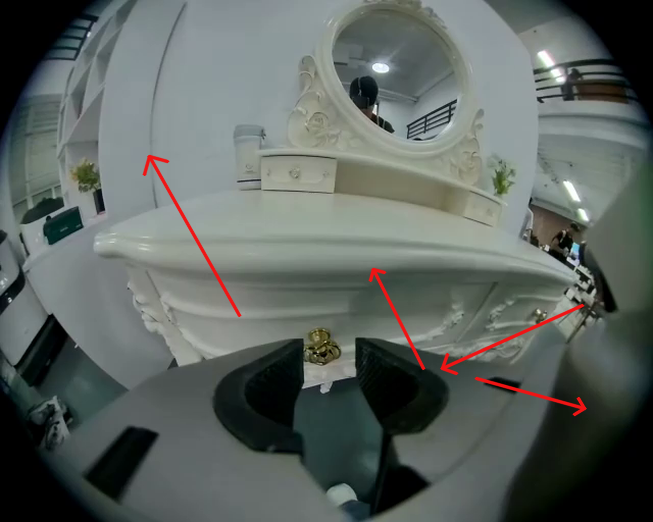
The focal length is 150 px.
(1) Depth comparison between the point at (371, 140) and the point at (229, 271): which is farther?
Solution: The point at (371, 140).
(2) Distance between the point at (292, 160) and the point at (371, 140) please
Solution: Approx. 24.3 cm.
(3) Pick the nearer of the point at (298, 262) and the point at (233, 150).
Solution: The point at (298, 262).
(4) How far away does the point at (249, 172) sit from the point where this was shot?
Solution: Approx. 34.8 cm.
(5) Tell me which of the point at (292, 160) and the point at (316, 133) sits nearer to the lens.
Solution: The point at (292, 160).
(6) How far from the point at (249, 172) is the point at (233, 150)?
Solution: Approx. 15.8 cm.
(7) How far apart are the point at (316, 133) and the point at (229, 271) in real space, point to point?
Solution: Approx. 45.0 cm.
